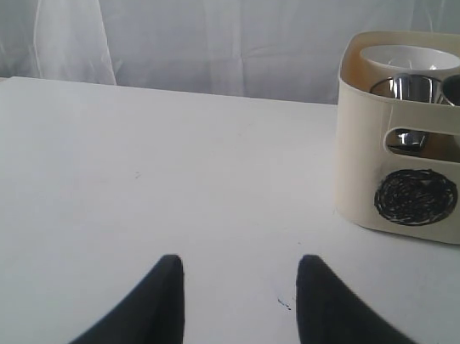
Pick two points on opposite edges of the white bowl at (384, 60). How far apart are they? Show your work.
Real size ≈ 12.7 cm
Opposite edges: (365, 67), (457, 56)
Size in pixels = √((457 − 365)² + (67 − 56)²) = 93 px
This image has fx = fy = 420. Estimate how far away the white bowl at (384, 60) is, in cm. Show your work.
Depth = focal length × real size ÷ size in pixels = 420 × 12.7 ÷ 93 = 57.4 cm
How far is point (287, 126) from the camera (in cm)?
68.7
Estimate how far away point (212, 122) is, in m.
0.700
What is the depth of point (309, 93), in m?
0.829
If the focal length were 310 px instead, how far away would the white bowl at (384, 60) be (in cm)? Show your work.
Depth = focal length × real size ÷ size in pixels = 310 × 12.7 ÷ 93 = 42.3 cm
